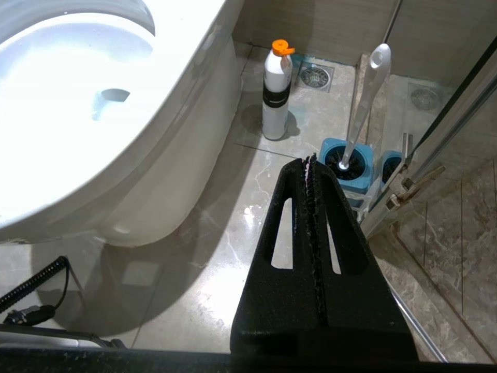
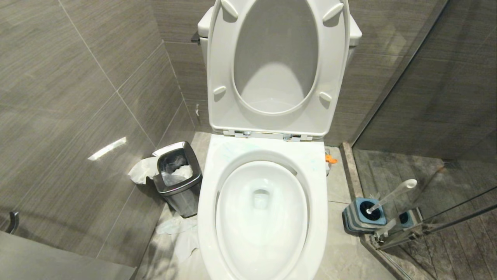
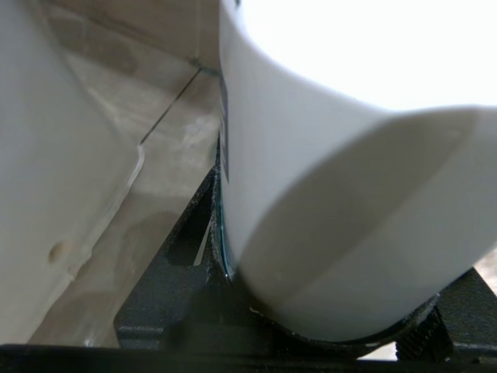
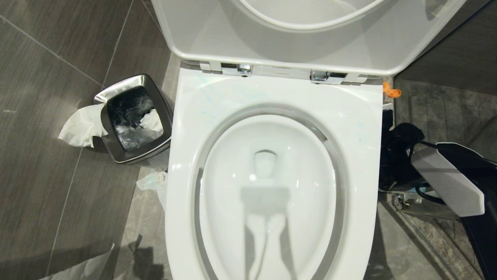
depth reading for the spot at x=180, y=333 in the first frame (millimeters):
657
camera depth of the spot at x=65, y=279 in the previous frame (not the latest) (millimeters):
250
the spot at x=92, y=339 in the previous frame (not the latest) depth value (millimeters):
230
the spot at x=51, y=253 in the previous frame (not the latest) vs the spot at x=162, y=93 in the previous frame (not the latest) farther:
spot at x=162, y=93 in the previous frame (not the latest)
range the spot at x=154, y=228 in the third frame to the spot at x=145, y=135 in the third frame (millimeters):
121
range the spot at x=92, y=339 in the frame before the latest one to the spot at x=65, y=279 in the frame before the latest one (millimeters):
50
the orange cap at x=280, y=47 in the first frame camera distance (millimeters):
632
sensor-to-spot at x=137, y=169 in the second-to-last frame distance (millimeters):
326
